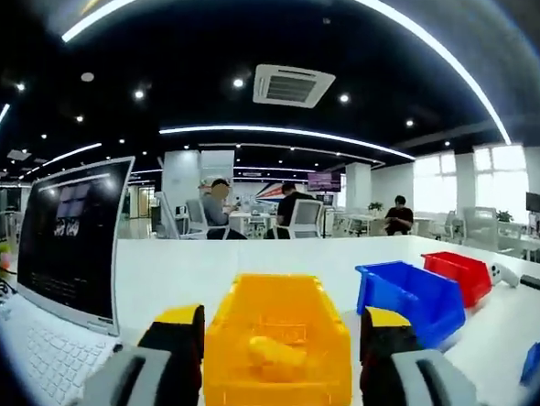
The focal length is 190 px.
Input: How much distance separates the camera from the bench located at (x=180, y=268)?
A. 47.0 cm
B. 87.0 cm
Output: A.
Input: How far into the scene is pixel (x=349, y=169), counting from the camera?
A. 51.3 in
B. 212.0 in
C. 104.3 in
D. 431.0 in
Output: B.
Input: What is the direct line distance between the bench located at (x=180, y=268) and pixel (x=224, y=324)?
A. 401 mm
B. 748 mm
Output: A.
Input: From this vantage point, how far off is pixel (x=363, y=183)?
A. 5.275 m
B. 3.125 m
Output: A.
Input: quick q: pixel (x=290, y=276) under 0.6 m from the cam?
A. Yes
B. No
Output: A.
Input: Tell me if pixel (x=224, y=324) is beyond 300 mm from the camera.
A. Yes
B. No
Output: B.
